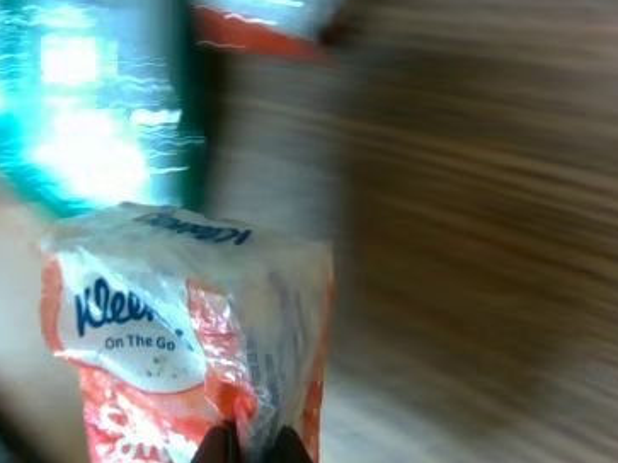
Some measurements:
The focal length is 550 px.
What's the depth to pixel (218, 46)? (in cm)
12.5 cm.

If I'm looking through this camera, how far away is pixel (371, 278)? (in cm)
11.9 cm.

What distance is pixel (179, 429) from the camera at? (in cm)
10.0 cm.

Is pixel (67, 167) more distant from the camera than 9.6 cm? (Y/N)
Y.

